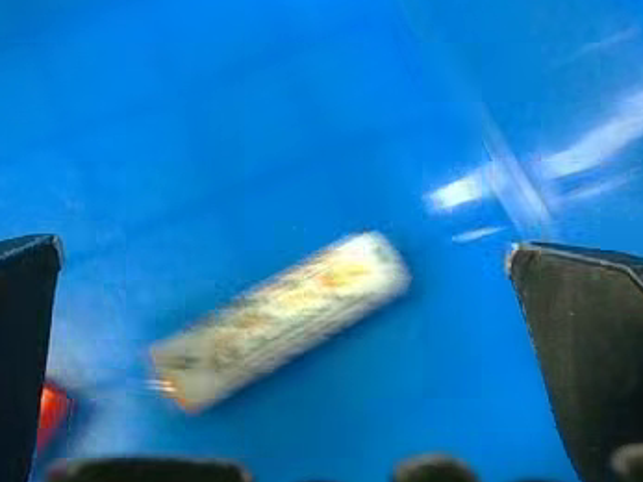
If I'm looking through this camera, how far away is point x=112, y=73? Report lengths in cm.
15.0 centimeters

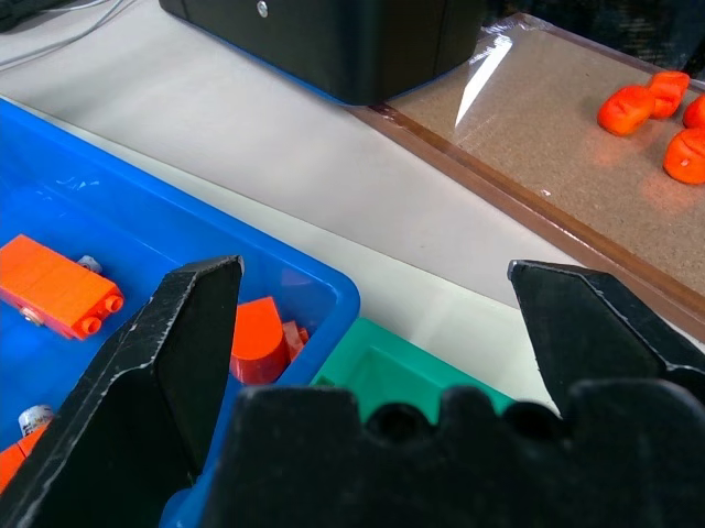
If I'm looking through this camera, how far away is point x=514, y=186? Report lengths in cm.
30.9 centimeters

